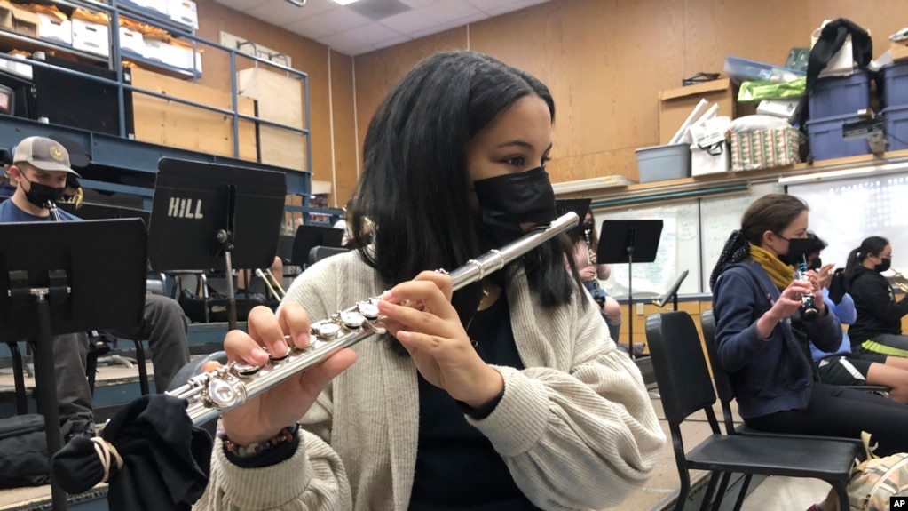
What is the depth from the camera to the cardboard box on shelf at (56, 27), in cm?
478.9
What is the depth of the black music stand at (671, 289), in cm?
419.9
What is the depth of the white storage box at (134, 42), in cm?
530.1
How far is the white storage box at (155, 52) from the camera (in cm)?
554.7
